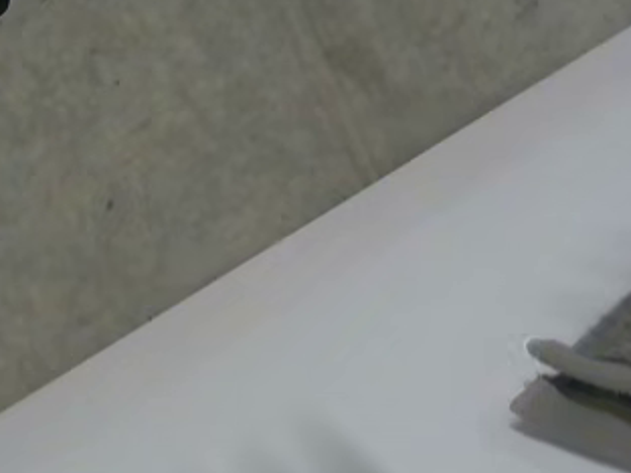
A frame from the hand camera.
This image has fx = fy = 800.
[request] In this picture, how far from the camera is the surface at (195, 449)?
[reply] 0.378 metres
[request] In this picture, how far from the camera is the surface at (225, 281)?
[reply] 0.638 metres
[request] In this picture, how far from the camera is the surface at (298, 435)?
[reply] 0.342 metres
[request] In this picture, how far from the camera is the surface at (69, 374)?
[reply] 0.617 metres
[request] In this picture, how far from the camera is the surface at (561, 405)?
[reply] 0.267 metres
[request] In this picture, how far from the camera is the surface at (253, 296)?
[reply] 0.562 metres
